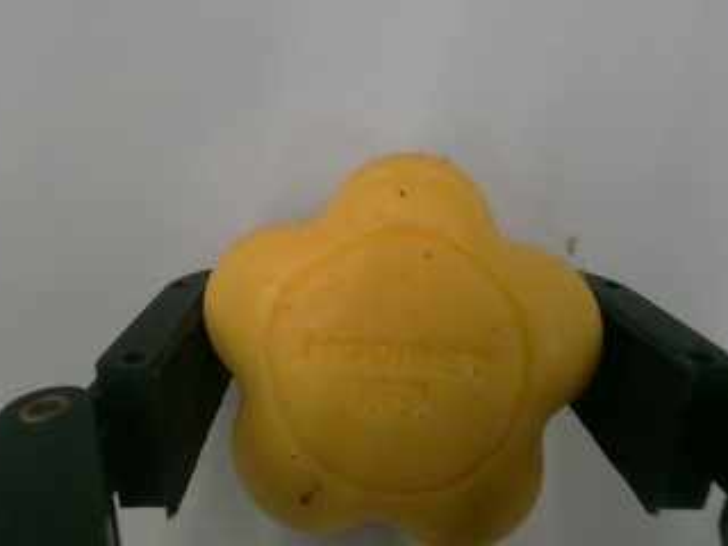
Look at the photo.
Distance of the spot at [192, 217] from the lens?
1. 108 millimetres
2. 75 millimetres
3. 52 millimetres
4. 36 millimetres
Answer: 1. 108 millimetres
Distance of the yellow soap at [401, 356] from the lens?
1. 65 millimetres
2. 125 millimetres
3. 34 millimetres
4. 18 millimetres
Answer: 1. 65 millimetres
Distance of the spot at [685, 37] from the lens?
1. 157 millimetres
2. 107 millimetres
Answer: 2. 107 millimetres
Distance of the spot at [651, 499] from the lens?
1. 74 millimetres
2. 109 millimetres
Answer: 1. 74 millimetres
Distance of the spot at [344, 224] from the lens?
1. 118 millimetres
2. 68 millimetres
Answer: 2. 68 millimetres
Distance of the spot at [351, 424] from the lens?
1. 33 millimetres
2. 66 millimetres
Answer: 2. 66 millimetres
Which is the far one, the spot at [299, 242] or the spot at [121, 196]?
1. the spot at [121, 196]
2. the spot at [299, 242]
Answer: 1. the spot at [121, 196]
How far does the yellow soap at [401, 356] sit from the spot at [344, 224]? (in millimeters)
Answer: 19 millimetres
